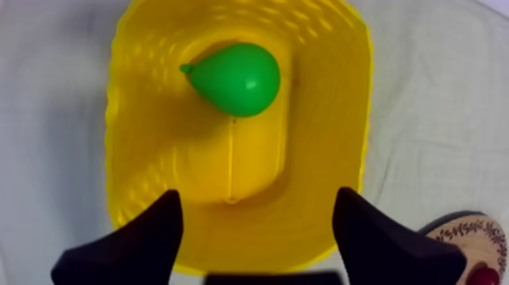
The span of the green toy pear from edge to edge is 70mm.
Relative to the camera, the yellow plastic basket sits at a depth of 235mm.
